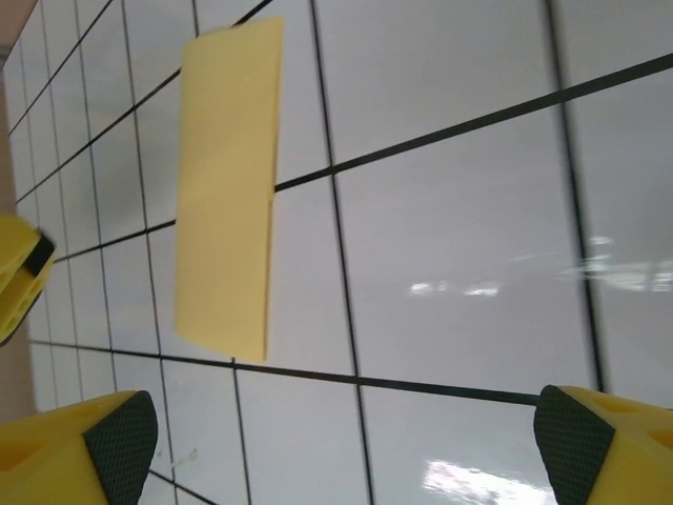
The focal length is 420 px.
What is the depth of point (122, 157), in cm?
35.2
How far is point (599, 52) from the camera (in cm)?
12.5
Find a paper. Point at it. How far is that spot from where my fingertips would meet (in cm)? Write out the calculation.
Where the fingertips would meet: pixel (345, 410), depth ≈ 9.3 cm
Paper: pixel (226, 189), depth ≈ 25.5 cm
Ahead = object depth - fingertip depth = 25.5 - 9.3 = 16.2 cm
Right of the fingertips ≈ -6.9 cm
Down from the fingertips ≈ -7.6 cm
Straight-line distance = sqrt(ahead^2 + right^2 + down^2) = sqrt(16.2^2 + (-6.9)^2 + (-7.6)^2) = 19.2 cm
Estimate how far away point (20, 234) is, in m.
0.196
